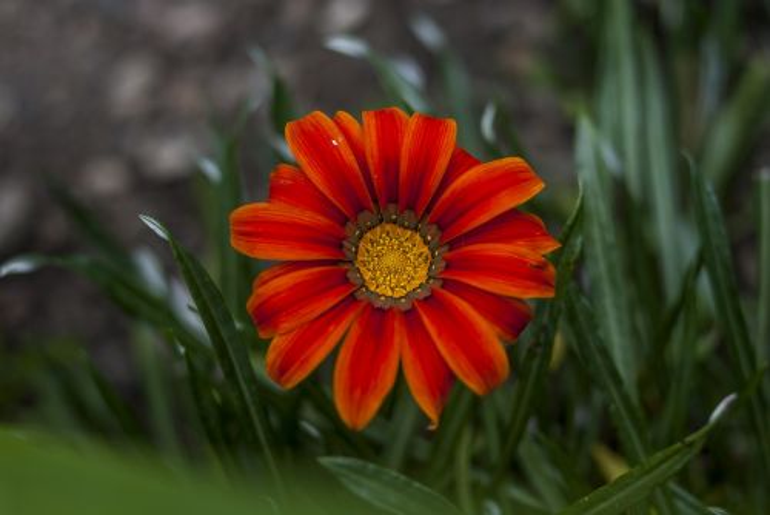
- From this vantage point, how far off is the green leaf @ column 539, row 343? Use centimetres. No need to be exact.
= 49
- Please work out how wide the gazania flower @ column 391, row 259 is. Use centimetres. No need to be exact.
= 7
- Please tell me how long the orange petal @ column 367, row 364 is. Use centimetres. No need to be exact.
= 3
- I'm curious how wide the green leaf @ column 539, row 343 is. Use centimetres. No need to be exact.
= 1
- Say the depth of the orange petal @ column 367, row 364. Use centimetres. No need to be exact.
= 40
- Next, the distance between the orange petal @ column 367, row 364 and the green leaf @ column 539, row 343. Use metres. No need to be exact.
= 0.10
